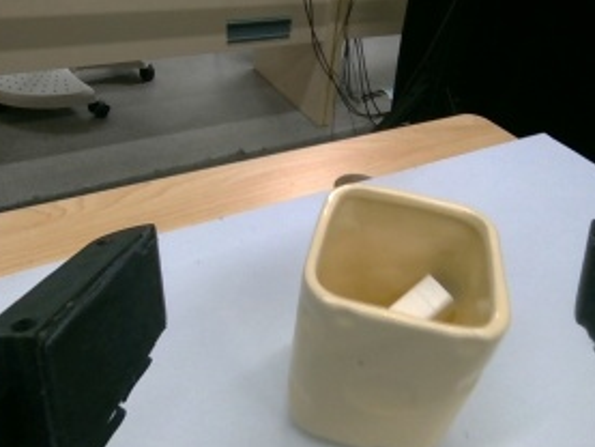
Operator: Given 20 centimetres, is the point at column 241, row 362 nearer the camera than that? Write 1 for yes and 0 for no.
Robot: 0
Operator: Given 8 centimetres, is the cup at column 396, row 370 nearer the camera than that? Write 1 for yes and 0 for no.
Robot: 0
Operator: Given 60 centimetres, is the small pale block at column 422, row 299 nearer the camera than that? Write 1 for yes and 0 for no.
Robot: 1
Operator: Given 300 centimetres, is the point at column 33, row 198 nearer the camera than that? Write 1 for yes and 0 for no.
Robot: 1
